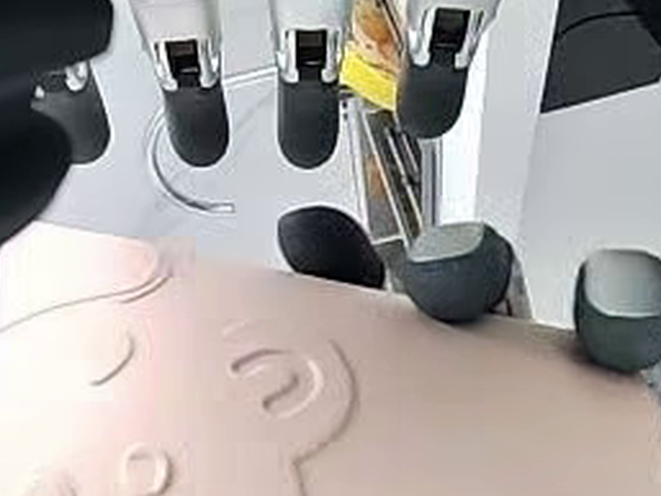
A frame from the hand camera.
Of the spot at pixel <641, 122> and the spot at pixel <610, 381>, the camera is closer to the spot at pixel <610, 381>.
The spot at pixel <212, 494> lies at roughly twelve centimetres from the camera.
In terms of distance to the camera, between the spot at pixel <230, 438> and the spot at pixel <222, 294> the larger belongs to the spot at pixel <222, 294>.
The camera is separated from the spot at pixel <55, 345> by fourteen centimetres.
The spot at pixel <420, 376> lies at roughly fifteen centimetres from the camera.
